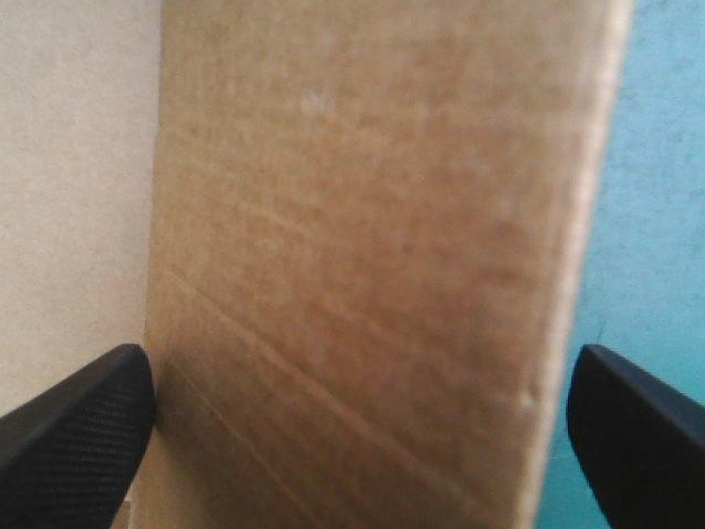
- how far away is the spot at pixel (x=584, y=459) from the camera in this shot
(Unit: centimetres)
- 11.7 cm.
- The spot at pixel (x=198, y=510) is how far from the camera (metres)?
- 0.107 m.
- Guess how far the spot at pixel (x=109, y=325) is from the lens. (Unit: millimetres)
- 165 mm.
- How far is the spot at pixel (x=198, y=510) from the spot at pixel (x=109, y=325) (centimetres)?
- 7.7 cm.
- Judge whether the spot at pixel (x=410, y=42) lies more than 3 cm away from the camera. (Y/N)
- Y.
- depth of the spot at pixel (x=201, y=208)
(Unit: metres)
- 0.104 m.
